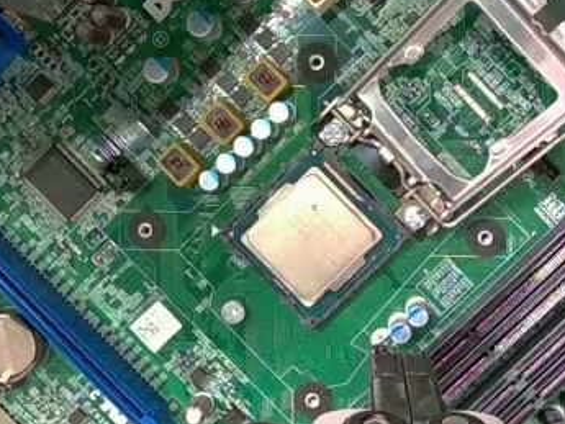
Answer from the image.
> Give me the depth of the spot at (334, 230).
[A] 10.8 cm
[B] 35.9 cm
[C] 19.7 cm
[C] 19.7 cm
> What is the true 3D distance from the spot at (483, 25) to the spot at (36, 423)?
[A] 2.1 cm
[B] 9.2 cm
[C] 4.4 cm
[D] 19.1 cm
[D] 19.1 cm
> How far does the camera sit from the spot at (167, 300)?
[A] 21.4 cm
[B] 42.2 cm
[A] 21.4 cm
> For this image, determine the depth of the spot at (274, 310).
[A] 37.8 cm
[B] 6.4 cm
[C] 20.9 cm
[D] 11.6 cm
[C] 20.9 cm
> How far does the spot at (483, 25) lie from the point of view of this shot?
[A] 13.5 cm
[B] 26.6 cm
[C] 18.9 cm
[D] 37.4 cm
[C] 18.9 cm
> How far into the scene is the spot at (395, 182), counting from the camera?
[A] 9.0 cm
[B] 4.1 cm
[C] 19.7 cm
[C] 19.7 cm
